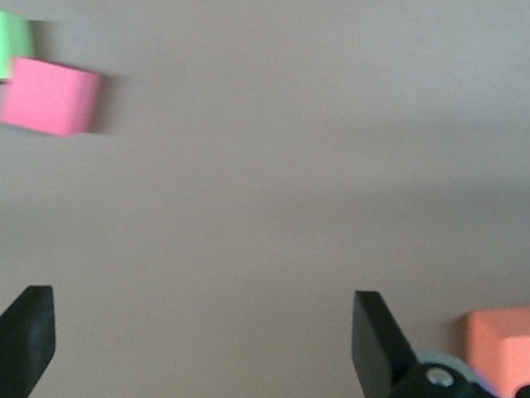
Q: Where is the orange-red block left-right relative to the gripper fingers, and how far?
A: Right by 273 mm
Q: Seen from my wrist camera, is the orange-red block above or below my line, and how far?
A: Down by 176 mm
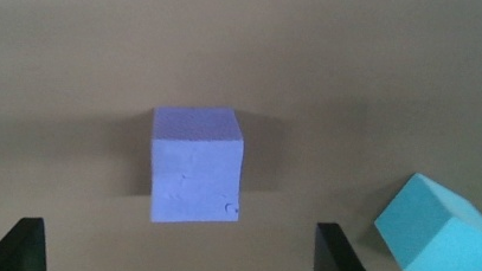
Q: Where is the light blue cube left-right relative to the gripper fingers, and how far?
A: Right by 180 mm
